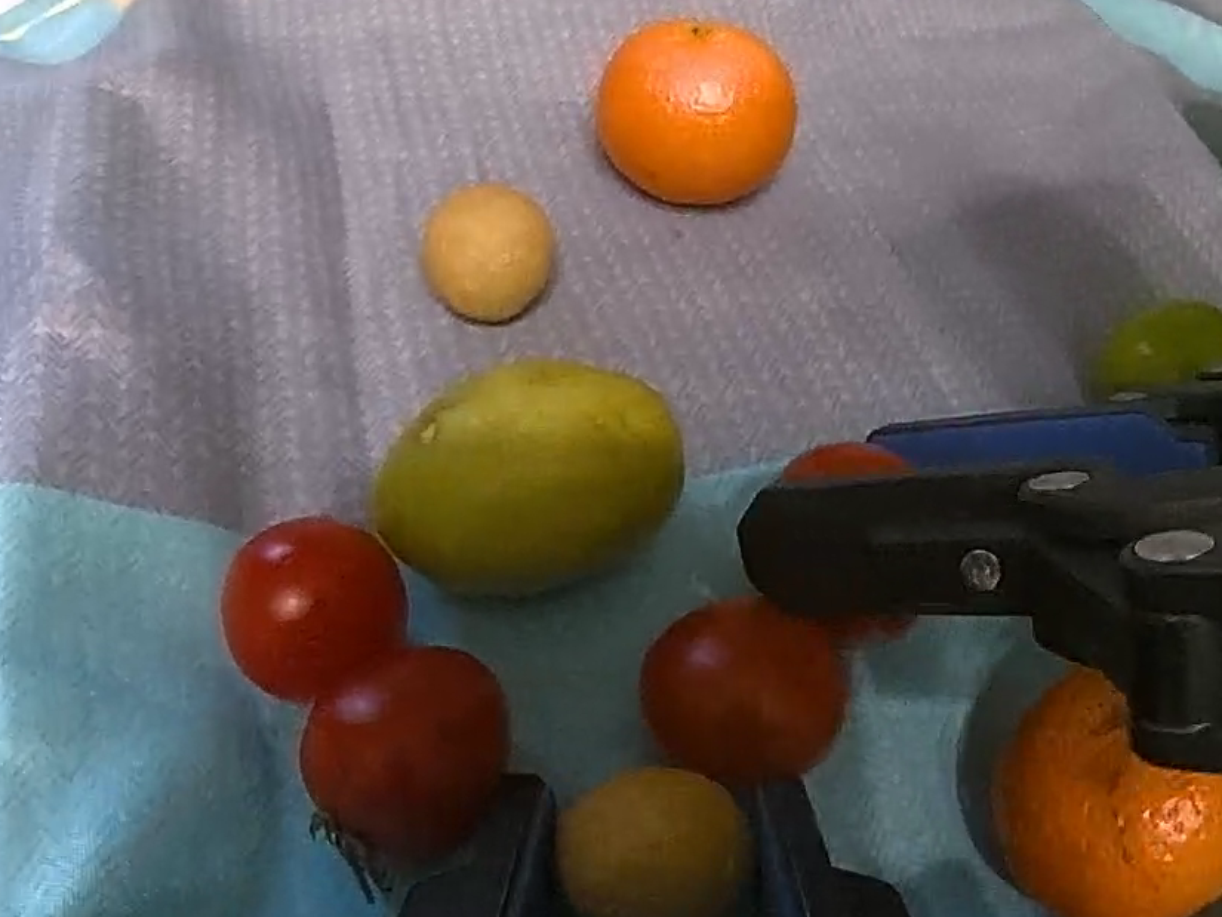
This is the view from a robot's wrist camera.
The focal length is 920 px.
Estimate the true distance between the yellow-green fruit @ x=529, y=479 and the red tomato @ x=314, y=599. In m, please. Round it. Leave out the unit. 0.03
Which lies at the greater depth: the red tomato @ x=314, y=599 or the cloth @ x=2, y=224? cloth
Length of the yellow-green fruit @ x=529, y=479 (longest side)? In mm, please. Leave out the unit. 46
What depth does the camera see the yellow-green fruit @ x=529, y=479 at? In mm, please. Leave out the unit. 123
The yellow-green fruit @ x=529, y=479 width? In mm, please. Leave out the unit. 32
